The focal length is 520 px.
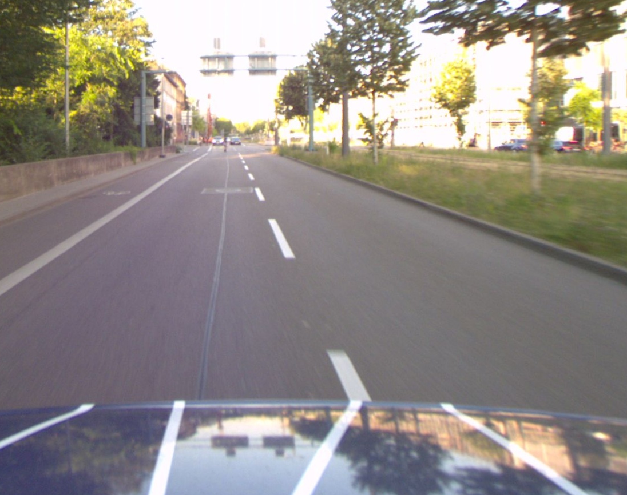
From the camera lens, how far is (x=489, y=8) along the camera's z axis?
34.5 ft

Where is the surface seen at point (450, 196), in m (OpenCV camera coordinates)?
(2.64, -1.14, 11.78)

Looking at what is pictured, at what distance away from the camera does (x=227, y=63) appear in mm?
32400

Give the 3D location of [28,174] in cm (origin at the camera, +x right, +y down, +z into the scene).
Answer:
(-729, -173, 1205)

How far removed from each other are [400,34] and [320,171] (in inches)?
258

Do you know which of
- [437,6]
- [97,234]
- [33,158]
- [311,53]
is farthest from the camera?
[311,53]

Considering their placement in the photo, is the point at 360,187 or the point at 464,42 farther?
the point at 360,187

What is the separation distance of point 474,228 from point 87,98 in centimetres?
2140

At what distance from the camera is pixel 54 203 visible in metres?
11.8

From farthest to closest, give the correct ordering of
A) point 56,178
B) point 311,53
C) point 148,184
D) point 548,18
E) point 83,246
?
point 311,53
point 148,184
point 56,178
point 548,18
point 83,246

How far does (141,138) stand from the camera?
33.2m

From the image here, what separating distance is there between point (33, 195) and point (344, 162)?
12.0 m

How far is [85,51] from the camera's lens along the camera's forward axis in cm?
2276

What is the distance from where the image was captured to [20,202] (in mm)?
11671

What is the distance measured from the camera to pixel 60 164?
14.4 metres

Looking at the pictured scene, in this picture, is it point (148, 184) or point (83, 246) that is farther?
point (148, 184)

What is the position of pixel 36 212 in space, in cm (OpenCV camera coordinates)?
(-602, -65, 1041)

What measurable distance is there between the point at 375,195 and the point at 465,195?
2311 millimetres

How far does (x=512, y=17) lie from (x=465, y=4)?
33.6 inches

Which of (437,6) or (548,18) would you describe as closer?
(437,6)

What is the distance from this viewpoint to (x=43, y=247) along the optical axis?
7556 mm

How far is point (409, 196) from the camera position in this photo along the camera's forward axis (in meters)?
12.9

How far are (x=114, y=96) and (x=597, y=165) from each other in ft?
70.9
